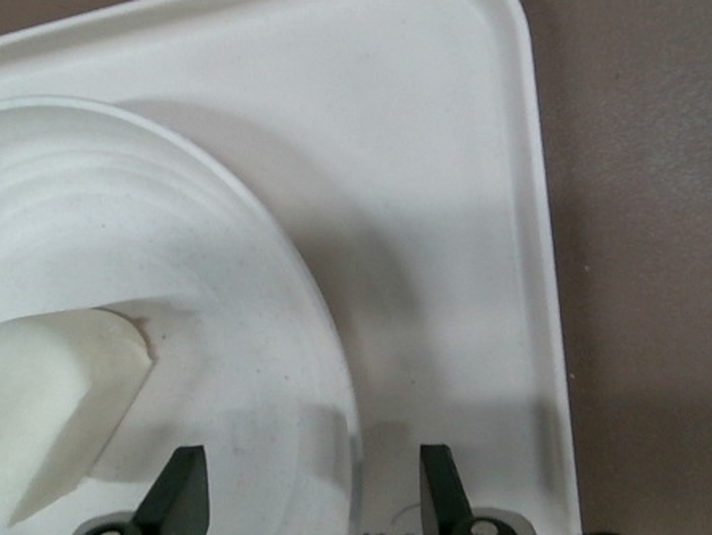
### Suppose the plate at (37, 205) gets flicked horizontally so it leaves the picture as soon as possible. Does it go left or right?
left

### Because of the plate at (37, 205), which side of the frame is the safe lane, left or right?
right

